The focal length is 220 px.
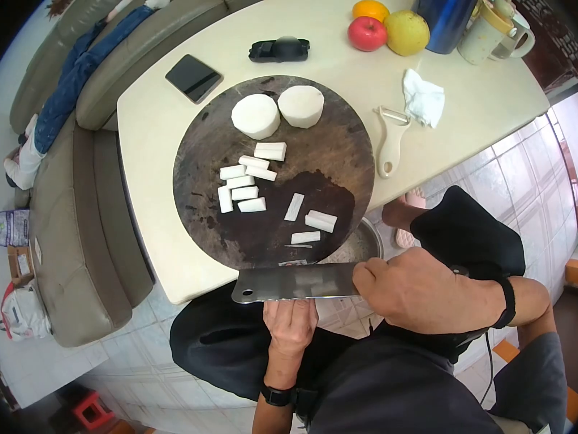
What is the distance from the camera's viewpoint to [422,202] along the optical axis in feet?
2.30

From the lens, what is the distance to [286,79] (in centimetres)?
30.9

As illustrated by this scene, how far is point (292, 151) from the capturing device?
304 mm

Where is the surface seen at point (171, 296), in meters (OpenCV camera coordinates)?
(-0.234, 0.152, 0.373)

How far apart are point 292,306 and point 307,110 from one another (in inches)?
9.66

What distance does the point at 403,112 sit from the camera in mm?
310

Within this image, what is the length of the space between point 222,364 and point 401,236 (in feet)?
2.33

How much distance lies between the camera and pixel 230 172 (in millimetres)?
304

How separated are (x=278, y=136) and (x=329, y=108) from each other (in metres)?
0.09

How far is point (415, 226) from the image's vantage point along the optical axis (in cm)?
45.0

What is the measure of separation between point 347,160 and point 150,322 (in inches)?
47.69

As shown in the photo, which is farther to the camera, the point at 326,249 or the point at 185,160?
the point at 185,160

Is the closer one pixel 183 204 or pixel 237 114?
pixel 237 114

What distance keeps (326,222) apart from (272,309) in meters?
0.13

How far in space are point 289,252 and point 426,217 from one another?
0.33m

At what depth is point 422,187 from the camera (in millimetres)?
727

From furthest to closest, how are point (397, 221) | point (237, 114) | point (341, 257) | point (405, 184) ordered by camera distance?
point (341, 257) → point (397, 221) → point (405, 184) → point (237, 114)

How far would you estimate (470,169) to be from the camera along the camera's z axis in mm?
692

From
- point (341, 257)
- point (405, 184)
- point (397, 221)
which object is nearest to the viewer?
point (405, 184)

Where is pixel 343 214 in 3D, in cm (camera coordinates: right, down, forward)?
(7.2, -0.4, 28.8)

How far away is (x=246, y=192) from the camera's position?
301 millimetres

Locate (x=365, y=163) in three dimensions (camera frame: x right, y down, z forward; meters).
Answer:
(0.103, -0.074, 0.285)

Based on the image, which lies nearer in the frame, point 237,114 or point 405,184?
point 237,114
